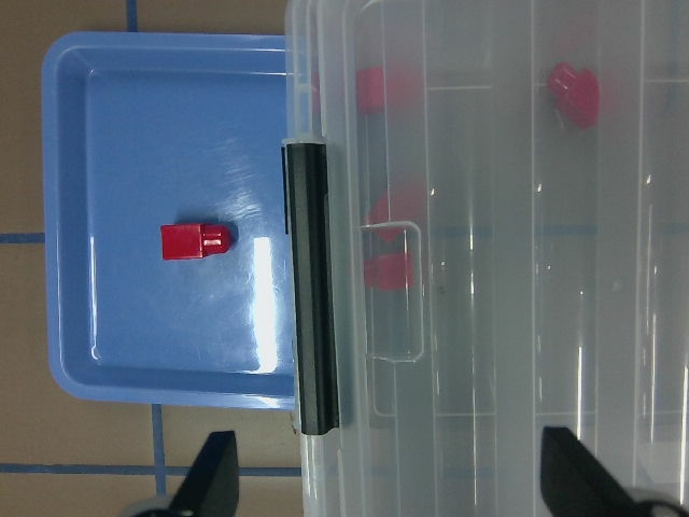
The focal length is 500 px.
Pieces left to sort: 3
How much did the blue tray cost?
I can't tell the tray's price from a photo.
What's the range from the camera to the spot at (x=188, y=39)?
approximately 42.5 centimeters
Work out how far the spot at (x=268, y=326) is from the block at (x=193, y=241).
approximately 10.5 centimeters
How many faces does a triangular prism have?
A triangular prism has five faces.
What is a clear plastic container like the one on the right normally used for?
It is normally used for storing things while keeping them visible.
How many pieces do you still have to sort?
3 pieces
Find the depth of the spot at (x=268, y=326).
approximately 47.3 centimeters
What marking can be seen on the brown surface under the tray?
Dark blue crossing lines
Give me the range from the camera to the block at (x=193, y=241).
approximately 44.4 centimeters
